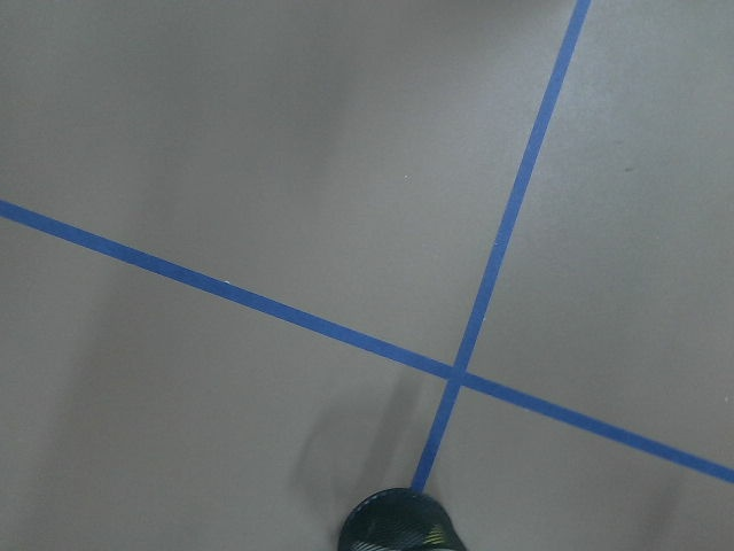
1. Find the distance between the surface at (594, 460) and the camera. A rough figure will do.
39 centimetres or so.
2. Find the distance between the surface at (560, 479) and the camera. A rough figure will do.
38 centimetres or so.
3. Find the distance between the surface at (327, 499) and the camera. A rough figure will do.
36 centimetres or so.
